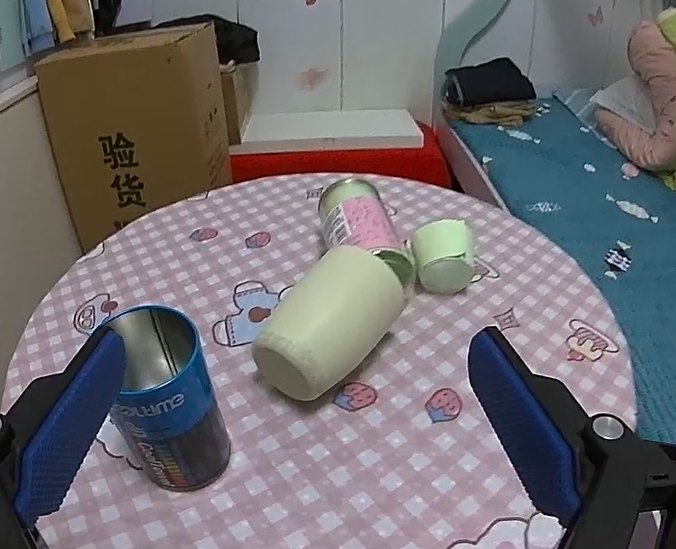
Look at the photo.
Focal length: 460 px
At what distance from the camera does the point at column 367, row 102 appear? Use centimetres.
179.8
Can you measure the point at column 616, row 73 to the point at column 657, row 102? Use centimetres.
65.6
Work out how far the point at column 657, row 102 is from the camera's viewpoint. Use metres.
1.195
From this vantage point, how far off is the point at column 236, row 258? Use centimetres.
49.1
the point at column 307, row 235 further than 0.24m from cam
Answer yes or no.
Yes.
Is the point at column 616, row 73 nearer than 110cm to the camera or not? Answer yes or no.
No.
